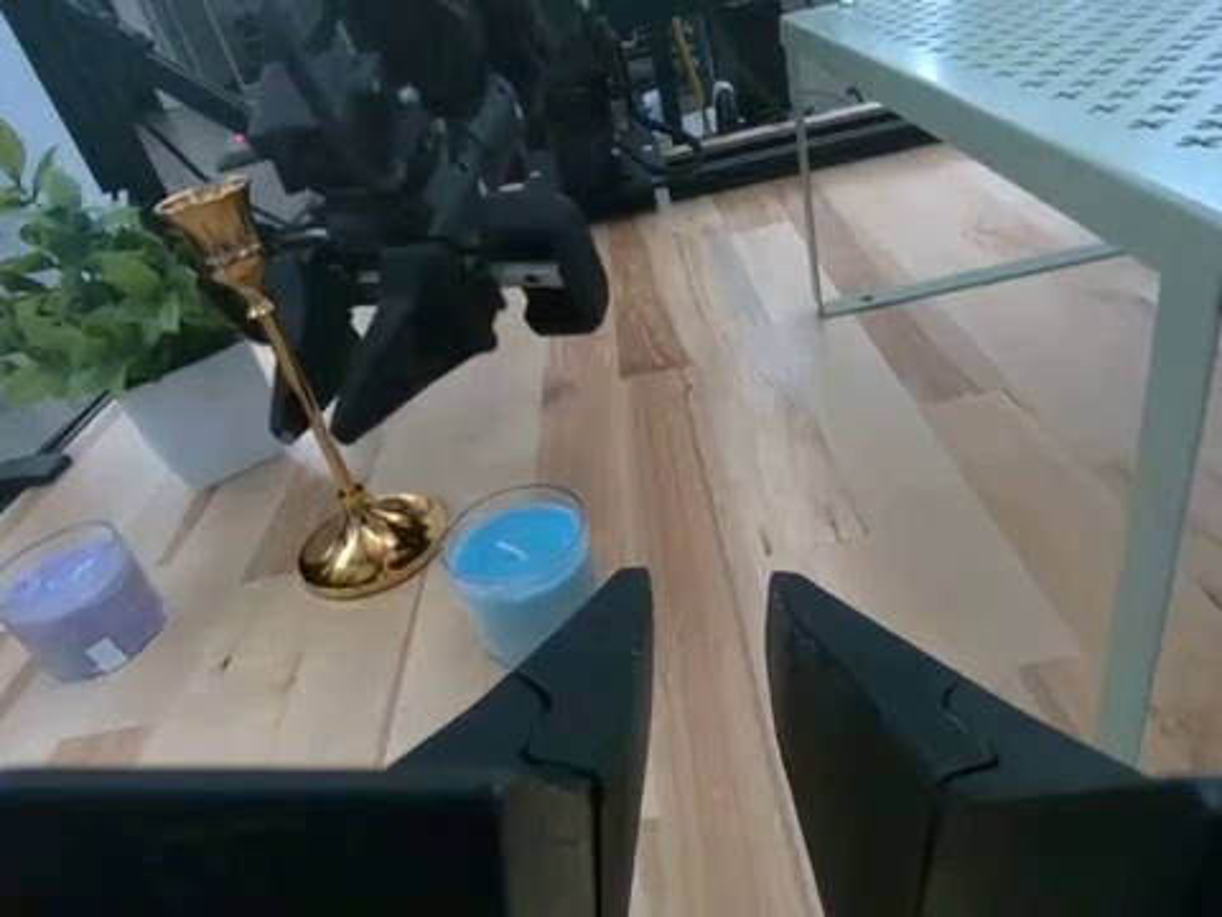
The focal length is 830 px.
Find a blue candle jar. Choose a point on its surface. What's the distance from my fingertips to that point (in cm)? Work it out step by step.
Where the fingertips would meet: at (711, 605), depth ≈ 10.9 cm
Blue candle jar: at (520, 569), depth ≈ 27.6 cm
Forward = object depth - fingertip depth = 27.6 - 10.9 = 16.7 cm
Right of the fingertips ≈ -4.7 cm
Down from the fingertips ≈ 1.6 cm
Distance = √(forward² + right² + down²) = √(16.7² + (-4.7)² + 1.6²) = 17.4 cm
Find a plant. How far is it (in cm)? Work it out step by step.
Location: (98, 319)
Edge pixels: (10, 407), (124, 208)
Size in the image = √((124 - 10)² + (407 - 208)²) = 229 px
Actual size ≈ 10.2 cm
Depth = focal length × actual size / size in the image = 830 × 10.2 / 229 = 37.0 cm
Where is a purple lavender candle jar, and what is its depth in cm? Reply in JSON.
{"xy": [75, 599], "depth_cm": 32.3}
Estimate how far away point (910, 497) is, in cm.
32.3
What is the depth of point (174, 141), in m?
0.698
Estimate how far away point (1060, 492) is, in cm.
30.8
